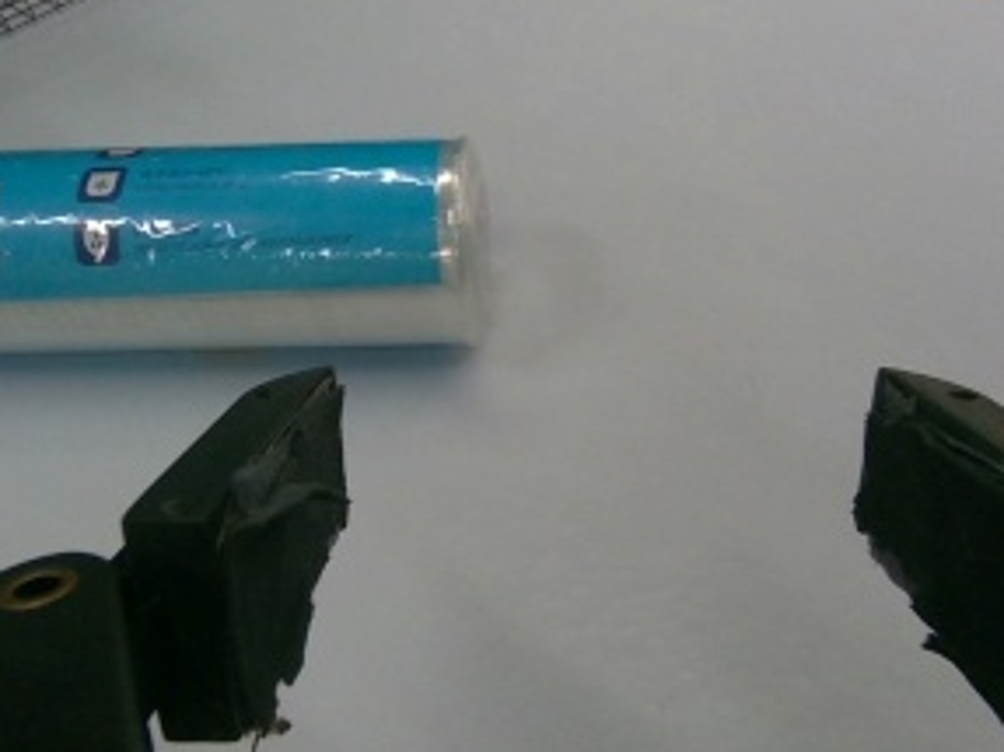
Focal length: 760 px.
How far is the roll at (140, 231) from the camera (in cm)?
20.6
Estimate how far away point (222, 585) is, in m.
0.067
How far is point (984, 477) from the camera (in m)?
0.074
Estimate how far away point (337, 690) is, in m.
0.175
